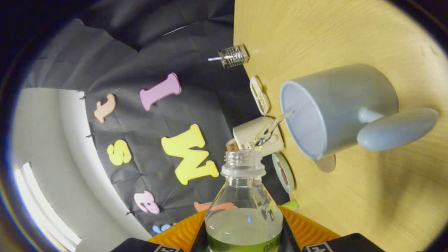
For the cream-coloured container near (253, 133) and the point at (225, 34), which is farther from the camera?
the point at (225, 34)
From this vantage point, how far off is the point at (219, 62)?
77.5cm
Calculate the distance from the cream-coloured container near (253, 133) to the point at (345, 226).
39.6cm
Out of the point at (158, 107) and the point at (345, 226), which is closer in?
the point at (345, 226)
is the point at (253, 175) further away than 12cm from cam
no
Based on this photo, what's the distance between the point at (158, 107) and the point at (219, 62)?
45.3cm
